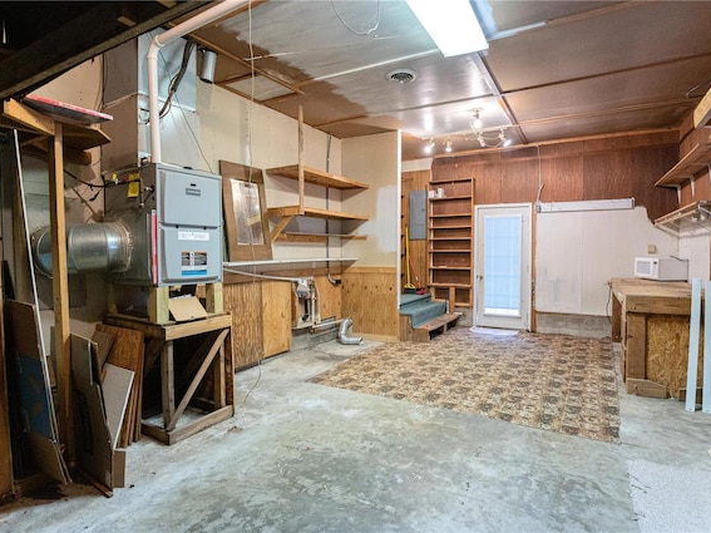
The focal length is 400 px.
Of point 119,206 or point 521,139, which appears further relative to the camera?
point 521,139

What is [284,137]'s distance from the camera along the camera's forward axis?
4924 mm

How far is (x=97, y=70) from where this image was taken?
3.07 meters

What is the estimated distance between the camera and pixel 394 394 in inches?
137

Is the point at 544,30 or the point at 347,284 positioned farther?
the point at 347,284

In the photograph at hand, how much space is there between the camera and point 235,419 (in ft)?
9.84

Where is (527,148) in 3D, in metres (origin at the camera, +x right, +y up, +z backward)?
(2.74, 1.88, -6.32)

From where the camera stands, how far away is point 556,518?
1.83 metres

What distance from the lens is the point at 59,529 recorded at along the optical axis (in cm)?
182

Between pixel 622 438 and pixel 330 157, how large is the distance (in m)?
4.70

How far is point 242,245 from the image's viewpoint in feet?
13.9

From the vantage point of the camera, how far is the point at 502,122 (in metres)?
5.18

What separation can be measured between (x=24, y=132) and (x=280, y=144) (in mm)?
2858

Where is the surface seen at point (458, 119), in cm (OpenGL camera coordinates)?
(133, 189, -513)

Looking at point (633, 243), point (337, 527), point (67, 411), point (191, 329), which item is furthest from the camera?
point (633, 243)

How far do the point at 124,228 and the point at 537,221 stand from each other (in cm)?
568

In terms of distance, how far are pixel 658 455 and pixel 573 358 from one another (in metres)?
2.37

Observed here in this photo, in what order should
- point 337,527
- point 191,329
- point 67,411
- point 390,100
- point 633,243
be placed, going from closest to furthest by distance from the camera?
point 337,527, point 67,411, point 191,329, point 390,100, point 633,243

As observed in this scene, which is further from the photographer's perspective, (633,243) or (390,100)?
(633,243)

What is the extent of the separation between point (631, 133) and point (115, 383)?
674 cm

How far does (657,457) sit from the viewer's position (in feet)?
7.77

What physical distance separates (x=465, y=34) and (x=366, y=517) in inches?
125

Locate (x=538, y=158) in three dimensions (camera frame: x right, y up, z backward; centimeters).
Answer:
(289, 170, -624)
